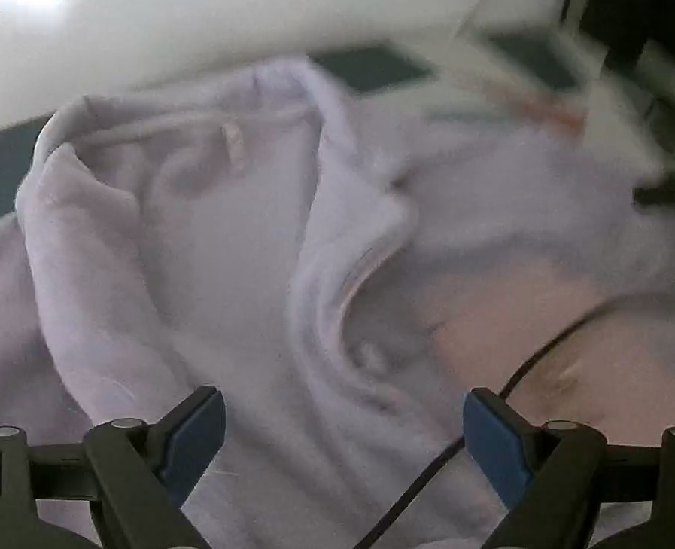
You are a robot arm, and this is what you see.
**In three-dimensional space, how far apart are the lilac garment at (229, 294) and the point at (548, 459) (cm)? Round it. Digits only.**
21

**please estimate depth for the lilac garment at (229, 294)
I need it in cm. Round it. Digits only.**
28

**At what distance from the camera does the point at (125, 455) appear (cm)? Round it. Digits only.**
9

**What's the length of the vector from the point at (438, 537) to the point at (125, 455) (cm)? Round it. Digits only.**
18

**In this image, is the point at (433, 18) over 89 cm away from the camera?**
No

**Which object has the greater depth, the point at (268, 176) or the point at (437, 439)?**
point at (268, 176)

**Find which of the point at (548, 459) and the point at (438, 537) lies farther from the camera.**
point at (438, 537)

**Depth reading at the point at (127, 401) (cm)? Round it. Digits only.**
20

